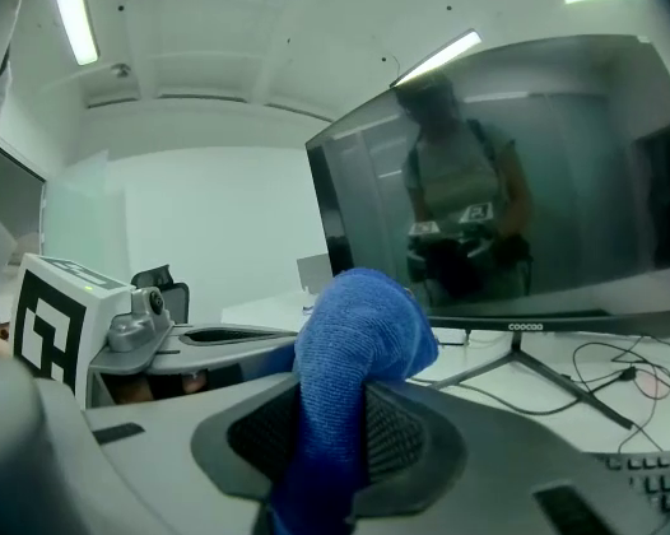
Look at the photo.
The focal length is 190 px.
measured depth of the cloth at (357, 335): 83 millimeters.
the surface at (171, 235) z-depth: 1512 millimeters.
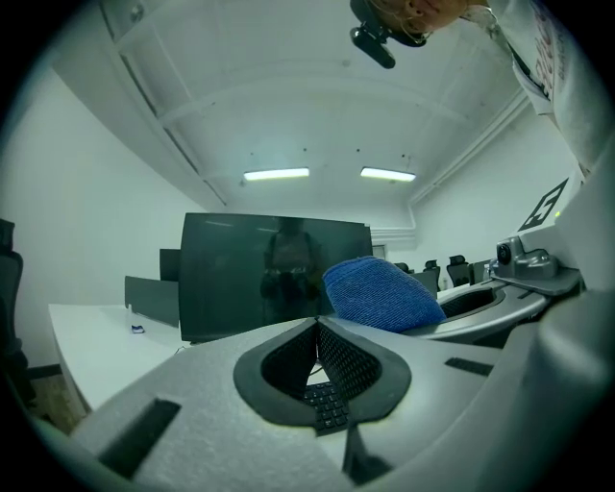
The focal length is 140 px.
measured depth of the cloth at (380, 292): 98 millimeters.
the surface at (383, 231) z-depth: 3362 millimeters.
